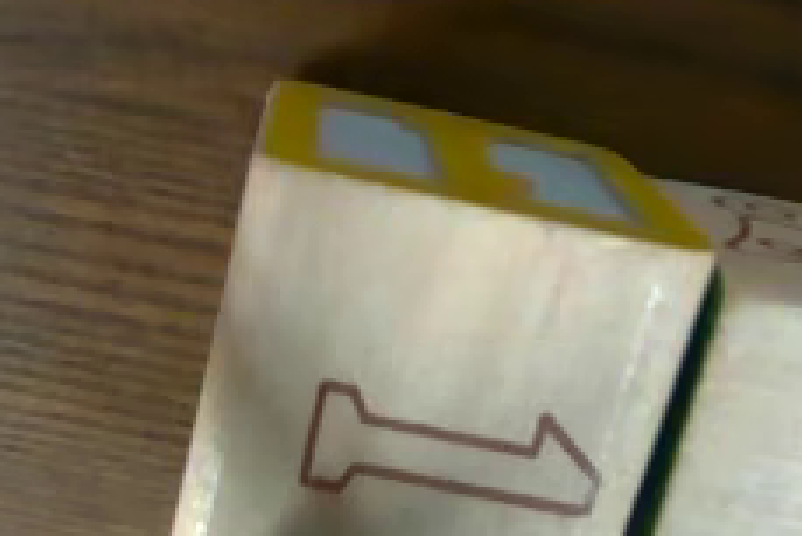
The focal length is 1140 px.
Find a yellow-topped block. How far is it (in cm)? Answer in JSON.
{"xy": [436, 380], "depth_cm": 7.3}
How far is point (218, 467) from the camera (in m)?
0.075
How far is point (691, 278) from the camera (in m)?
0.071
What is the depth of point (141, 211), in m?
0.104
